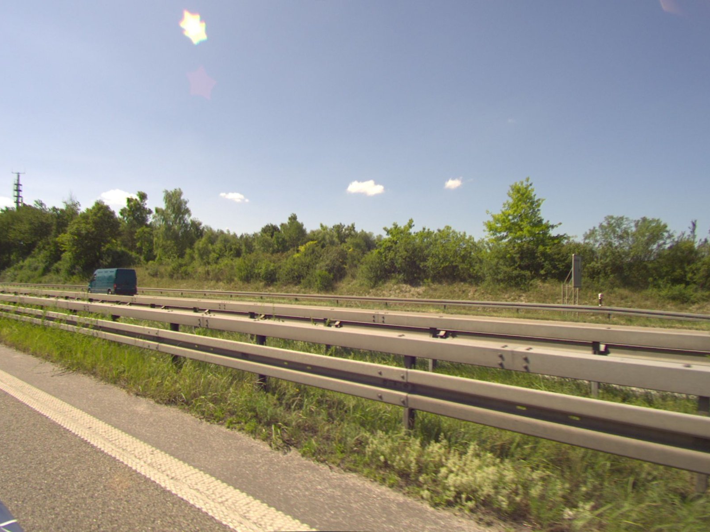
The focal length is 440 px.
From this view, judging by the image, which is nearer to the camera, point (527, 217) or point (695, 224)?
point (695, 224)

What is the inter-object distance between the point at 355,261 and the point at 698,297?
23.6 metres

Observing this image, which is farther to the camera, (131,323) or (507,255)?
(507,255)

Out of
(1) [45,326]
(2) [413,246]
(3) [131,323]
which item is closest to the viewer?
(1) [45,326]

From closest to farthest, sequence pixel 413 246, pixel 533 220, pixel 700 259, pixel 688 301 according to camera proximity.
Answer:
pixel 688 301 → pixel 700 259 → pixel 533 220 → pixel 413 246

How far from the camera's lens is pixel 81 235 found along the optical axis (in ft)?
216

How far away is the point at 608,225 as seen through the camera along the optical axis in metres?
27.5

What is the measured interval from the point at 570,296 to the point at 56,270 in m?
79.5

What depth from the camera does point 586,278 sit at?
92.4 ft

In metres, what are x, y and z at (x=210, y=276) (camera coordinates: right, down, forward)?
(-18.07, 1.26, 54.17)

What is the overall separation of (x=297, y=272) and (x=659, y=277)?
28.4 meters

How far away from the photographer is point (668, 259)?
87.4 feet

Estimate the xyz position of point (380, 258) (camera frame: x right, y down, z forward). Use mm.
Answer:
(2182, -651, 38885)

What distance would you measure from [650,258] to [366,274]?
19553 mm

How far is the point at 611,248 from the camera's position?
26.9 metres

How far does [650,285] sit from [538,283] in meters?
5.92

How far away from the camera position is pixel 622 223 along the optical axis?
91.6 feet

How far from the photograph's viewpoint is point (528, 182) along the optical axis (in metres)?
33.0

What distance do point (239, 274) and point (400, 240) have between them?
2027cm

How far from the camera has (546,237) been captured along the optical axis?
3112cm

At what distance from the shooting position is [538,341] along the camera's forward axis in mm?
5793

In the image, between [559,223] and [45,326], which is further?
[559,223]

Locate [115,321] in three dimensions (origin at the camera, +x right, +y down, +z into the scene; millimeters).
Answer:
(-6541, 1462, 11631)
